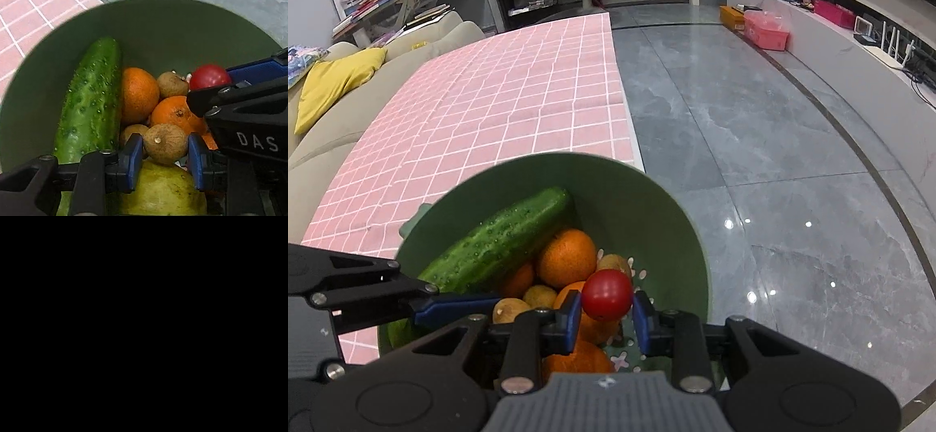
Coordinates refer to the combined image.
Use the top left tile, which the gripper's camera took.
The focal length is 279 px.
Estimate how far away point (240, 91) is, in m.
0.12
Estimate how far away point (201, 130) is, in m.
0.20
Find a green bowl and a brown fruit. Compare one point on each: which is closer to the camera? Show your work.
Green bowl: at (33, 86), depth: about 17.4 cm
Brown fruit: at (165, 143), depth: about 14.9 cm
Comparison: 14.9 < 17.4
Answer: brown fruit
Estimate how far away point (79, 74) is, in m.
0.17
